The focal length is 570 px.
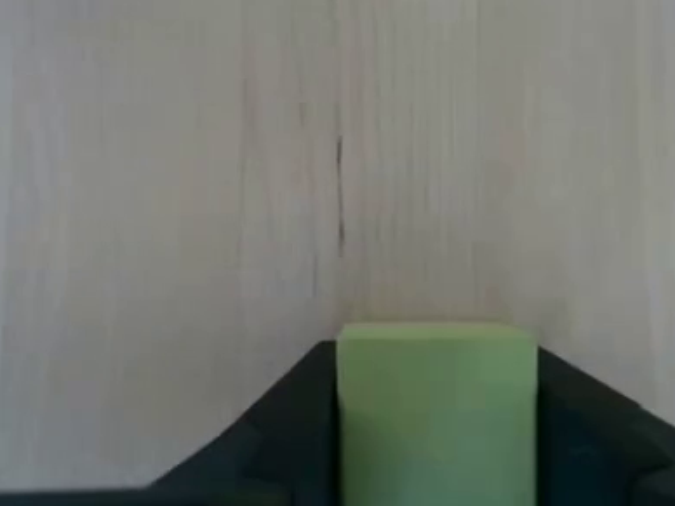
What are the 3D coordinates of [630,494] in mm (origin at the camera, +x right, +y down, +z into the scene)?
(32, 26, 57)

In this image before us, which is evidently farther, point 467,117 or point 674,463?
point 467,117

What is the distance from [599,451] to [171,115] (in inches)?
3.84

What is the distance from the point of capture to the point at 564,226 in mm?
109

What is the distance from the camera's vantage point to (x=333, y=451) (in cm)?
8.0

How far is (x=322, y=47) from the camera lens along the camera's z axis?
11.6 cm

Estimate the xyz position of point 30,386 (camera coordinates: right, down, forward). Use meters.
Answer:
(-0.060, 0.026, 0.113)

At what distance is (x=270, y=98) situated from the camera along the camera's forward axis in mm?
116

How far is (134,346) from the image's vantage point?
0.369 ft

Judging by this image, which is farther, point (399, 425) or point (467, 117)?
point (467, 117)

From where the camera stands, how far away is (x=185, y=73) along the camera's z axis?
117 millimetres

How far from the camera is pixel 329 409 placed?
7.7cm

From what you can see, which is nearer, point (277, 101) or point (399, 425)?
point (399, 425)

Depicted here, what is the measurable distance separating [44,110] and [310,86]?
5.4cm

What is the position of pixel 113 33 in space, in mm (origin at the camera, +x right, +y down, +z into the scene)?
(-45, -44, 119)

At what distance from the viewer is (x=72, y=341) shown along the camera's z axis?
0.113m

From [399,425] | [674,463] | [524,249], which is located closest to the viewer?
[674,463]

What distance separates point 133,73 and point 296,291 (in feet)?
0.181

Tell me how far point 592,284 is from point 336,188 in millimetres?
54

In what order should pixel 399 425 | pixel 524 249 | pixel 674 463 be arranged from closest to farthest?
pixel 674 463 < pixel 399 425 < pixel 524 249

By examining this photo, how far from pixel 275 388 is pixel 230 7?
0.079 m

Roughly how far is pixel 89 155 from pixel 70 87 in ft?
0.048

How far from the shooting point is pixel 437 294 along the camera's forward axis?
110 mm
